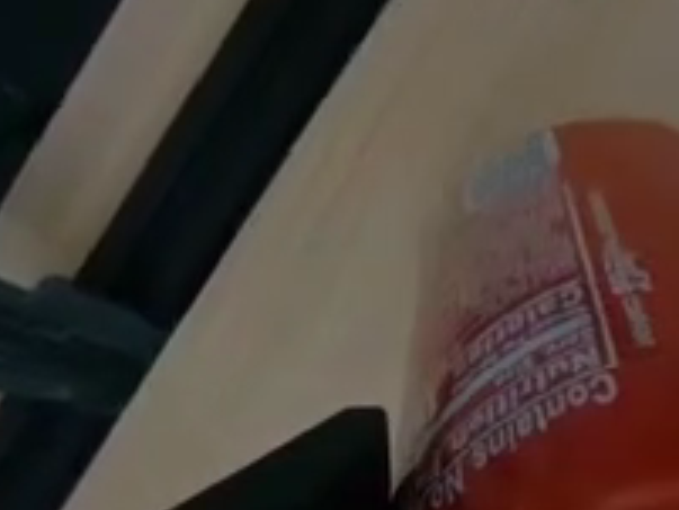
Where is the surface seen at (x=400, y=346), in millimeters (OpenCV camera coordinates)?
(11, 16, 202)

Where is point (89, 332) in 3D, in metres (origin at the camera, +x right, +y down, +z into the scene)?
(-0.046, 0.015, 0.229)

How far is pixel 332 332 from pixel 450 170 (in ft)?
0.12

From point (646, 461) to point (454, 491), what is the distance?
0.057 feet

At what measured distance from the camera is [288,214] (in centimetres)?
19.9

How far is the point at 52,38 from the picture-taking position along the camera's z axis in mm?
532

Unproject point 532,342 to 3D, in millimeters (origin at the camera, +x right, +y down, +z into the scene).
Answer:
(18, 8, 100)

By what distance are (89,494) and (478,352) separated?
0.13 metres

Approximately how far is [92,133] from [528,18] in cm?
9.6

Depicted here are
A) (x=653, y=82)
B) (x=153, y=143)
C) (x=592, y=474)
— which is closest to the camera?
(x=592, y=474)

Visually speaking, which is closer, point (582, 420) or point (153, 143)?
point (582, 420)

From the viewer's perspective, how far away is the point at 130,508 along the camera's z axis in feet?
0.72

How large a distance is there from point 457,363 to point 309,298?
9.6 centimetres

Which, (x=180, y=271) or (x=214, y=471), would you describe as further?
(x=180, y=271)

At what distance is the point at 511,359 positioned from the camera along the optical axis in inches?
3.93

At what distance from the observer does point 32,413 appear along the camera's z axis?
0.25m

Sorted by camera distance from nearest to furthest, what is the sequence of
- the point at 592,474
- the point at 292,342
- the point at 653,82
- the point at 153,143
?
the point at 592,474
the point at 653,82
the point at 292,342
the point at 153,143

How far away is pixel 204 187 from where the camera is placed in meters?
0.23

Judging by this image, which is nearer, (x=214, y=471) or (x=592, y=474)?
(x=592, y=474)

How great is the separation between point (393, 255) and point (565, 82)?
43 mm

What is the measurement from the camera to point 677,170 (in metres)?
0.15

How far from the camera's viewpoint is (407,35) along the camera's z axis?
18.8cm

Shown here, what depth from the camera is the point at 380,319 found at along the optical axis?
20.1 cm
